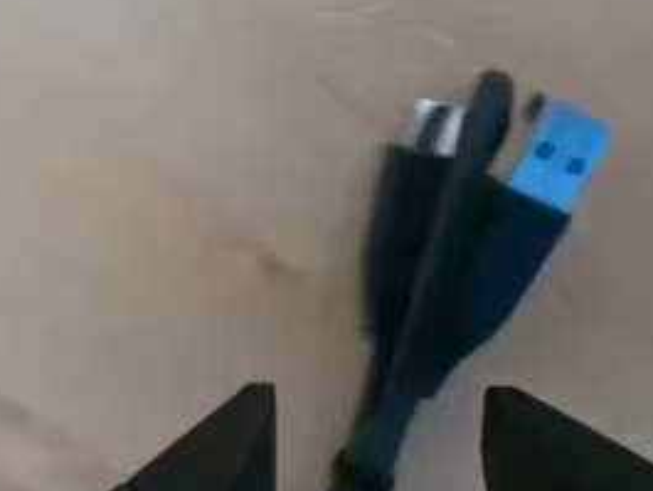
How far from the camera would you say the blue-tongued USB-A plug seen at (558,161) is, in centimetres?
11.3 centimetres.
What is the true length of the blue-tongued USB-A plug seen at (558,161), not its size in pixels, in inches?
0.6 inches.
